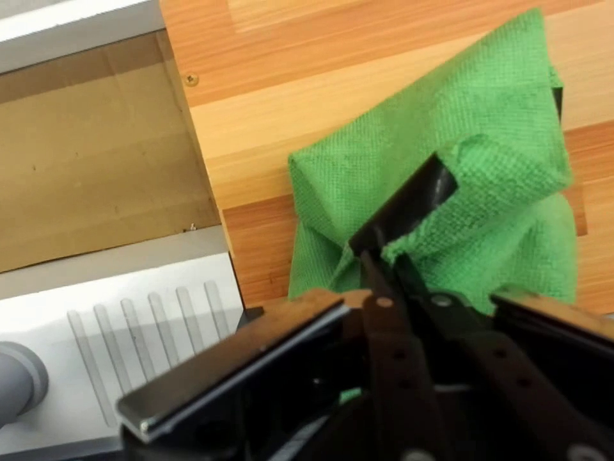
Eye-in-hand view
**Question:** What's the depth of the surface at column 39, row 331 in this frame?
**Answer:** 305 mm.

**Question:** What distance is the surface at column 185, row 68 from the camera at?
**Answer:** 260 mm.

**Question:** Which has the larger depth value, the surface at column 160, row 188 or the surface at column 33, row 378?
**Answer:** The surface at column 160, row 188.

